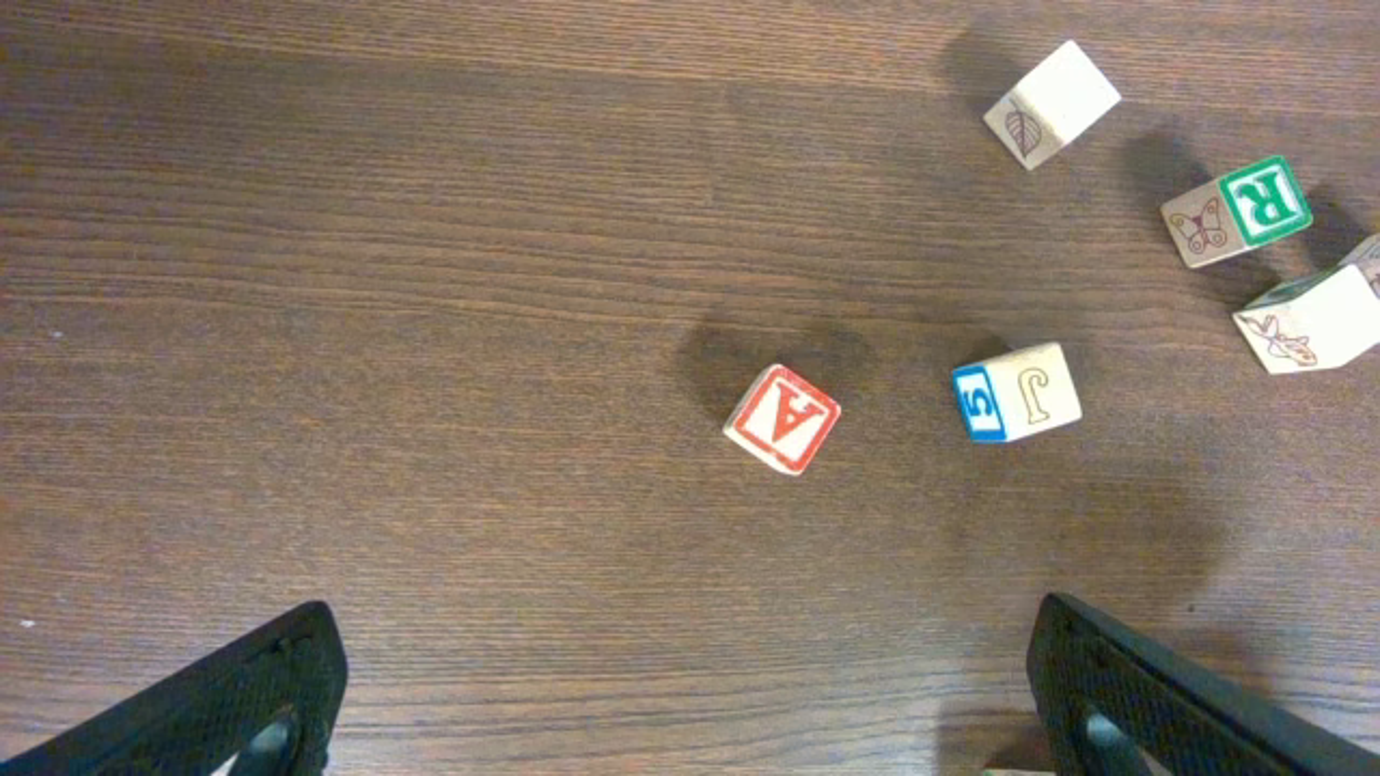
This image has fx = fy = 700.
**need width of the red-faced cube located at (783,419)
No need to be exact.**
3 cm

